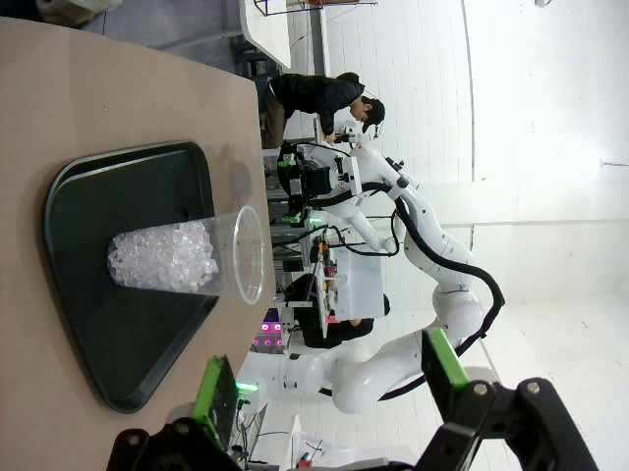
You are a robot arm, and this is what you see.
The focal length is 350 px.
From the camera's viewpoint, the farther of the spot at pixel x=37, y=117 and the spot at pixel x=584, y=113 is the spot at pixel x=584, y=113.
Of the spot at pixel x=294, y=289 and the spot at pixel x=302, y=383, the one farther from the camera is the spot at pixel x=294, y=289.
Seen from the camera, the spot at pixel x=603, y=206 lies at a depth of 11.5 ft.
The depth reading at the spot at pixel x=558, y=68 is 10.2 ft.
